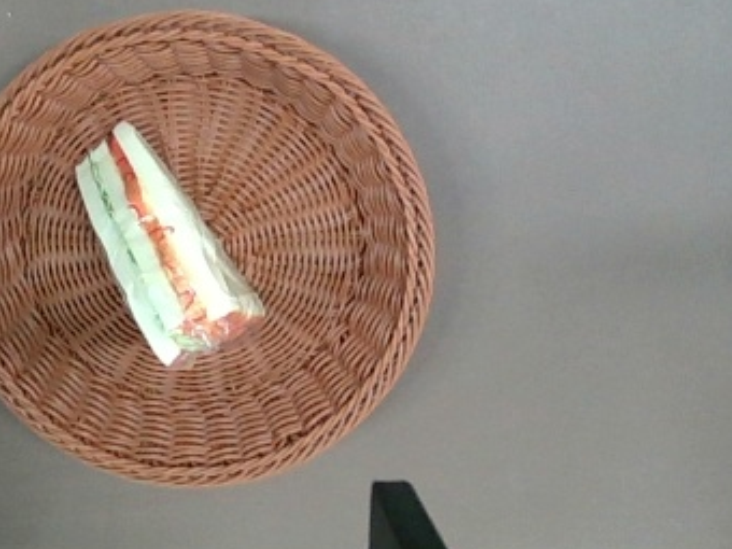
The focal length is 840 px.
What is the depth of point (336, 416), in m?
0.519
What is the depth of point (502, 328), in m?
0.565
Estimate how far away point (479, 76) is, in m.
0.530
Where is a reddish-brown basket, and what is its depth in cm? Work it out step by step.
Position in the image: (291, 158)
Edge pixels: (188, 11), (188, 485)
Span in the image = 485 - 11 = 474 px
True span ≈ 29.1 cm
Distance = focal length × true span / span in the image = 840 × 29.1 / 474 = 51.6 cm
